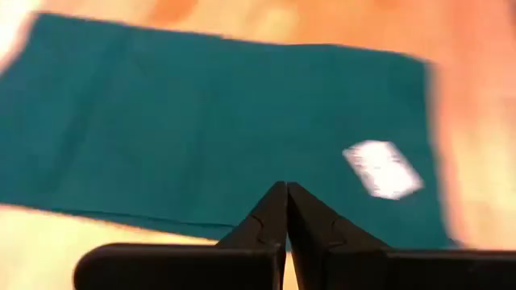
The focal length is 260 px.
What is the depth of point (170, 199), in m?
0.22
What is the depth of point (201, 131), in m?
0.25
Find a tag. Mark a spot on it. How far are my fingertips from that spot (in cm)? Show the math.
Where the fingertips would meet: at (284, 193), depth: about 11.0 cm
Tag: at (385, 172), depth: about 23.5 cm
Ahead = object depth - fingertip depth = 23.5 - 11.0 = 12.5 cm
Right of the fingertips: about 10.3 cm
Down from the fingertips: about 0.3 cm
Straight-line distance = sqrt(ahead^2 + right^2 + down^2) = sqrt(12.5^2 + 10.3^2 + 0.3^2) = 16.2 cm
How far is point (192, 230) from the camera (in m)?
0.21
